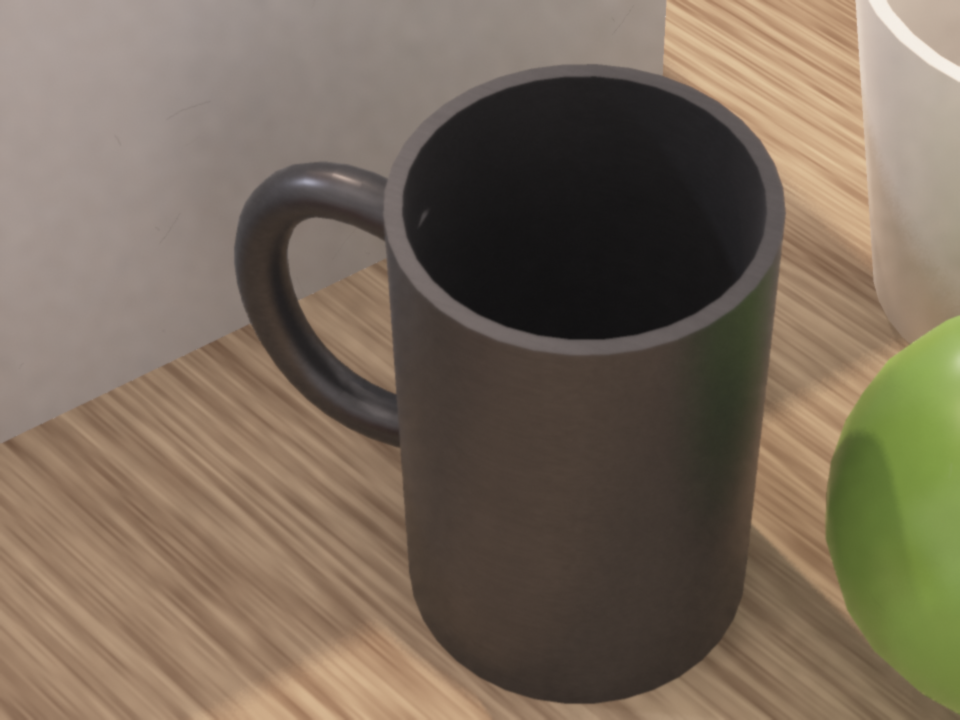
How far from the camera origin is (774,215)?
39.4 cm

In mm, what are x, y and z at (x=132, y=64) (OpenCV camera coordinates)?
(-64, -54, 446)

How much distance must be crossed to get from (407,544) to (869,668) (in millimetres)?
90

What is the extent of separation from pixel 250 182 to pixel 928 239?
0.13 m

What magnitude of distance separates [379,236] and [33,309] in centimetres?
8.9

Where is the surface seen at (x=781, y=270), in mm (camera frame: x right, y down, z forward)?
(65, -19, 522)

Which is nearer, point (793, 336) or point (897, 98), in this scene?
point (897, 98)

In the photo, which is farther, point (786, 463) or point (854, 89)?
point (854, 89)

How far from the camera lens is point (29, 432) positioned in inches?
19.58

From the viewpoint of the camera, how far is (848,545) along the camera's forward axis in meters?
0.42

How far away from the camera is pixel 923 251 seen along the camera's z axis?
477 mm

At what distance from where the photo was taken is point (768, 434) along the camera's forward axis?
493 millimetres

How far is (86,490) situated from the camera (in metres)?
0.49

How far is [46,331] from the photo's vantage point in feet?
1.58

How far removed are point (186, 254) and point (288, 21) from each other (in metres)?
0.06

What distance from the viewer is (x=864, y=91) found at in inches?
18.54

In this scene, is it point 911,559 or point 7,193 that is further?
point 7,193

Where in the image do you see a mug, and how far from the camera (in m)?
(547, 441), 0.394 m
